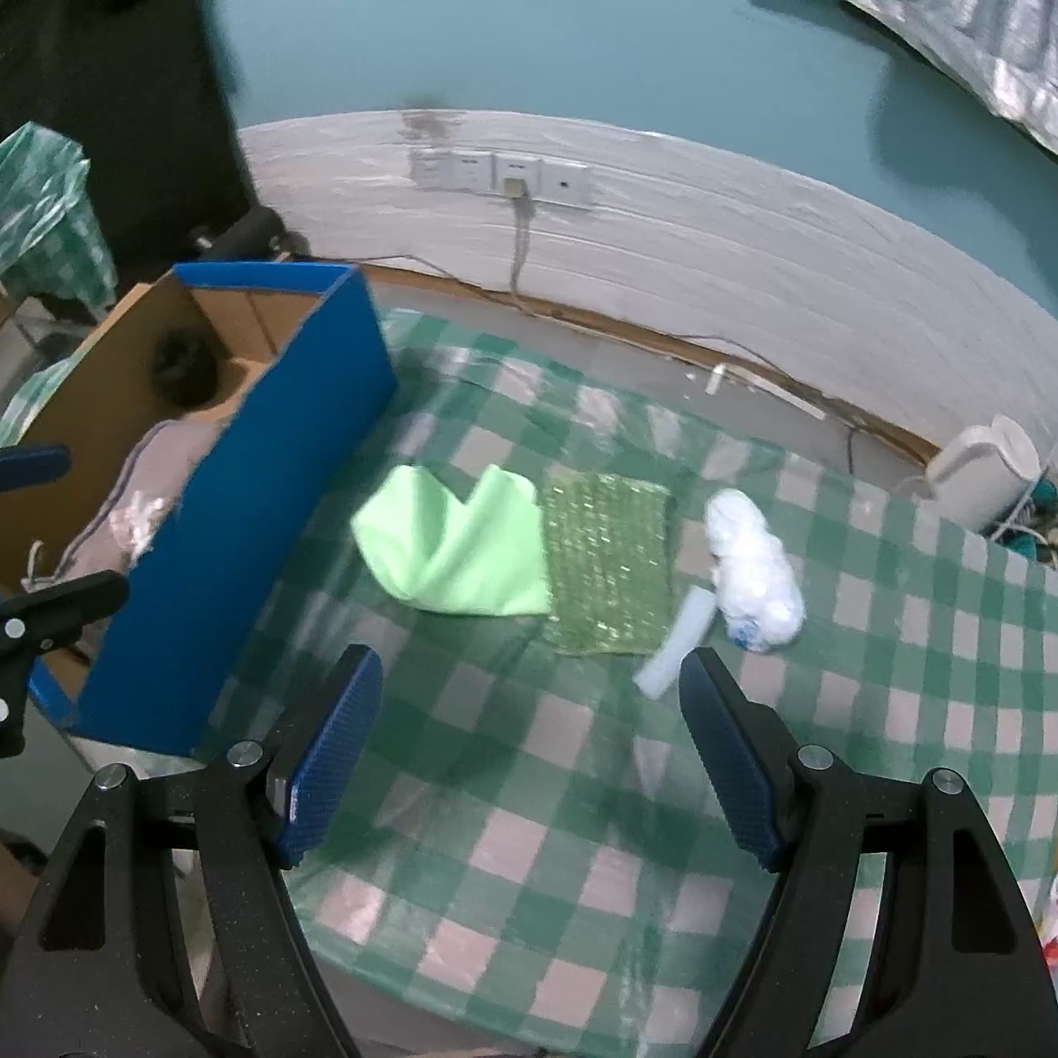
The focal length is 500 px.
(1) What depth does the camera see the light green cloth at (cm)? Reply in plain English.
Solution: The estimated depth of the light green cloth from the camera is 27.4 centimetres.
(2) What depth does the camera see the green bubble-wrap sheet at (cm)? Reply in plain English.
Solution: The estimated depth of the green bubble-wrap sheet from the camera is 28.2 centimetres.
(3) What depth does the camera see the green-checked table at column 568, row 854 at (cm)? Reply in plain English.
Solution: The estimated depth of the green-checked table from the camera is 22.1 centimetres.
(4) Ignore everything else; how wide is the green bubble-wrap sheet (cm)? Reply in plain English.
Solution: The green bubble-wrap sheet is roughly 7.4 centimetres across.
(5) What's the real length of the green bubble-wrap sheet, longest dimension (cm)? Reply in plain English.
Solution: The longest measurement of the green bubble-wrap sheet is around 10.6 centimetres.
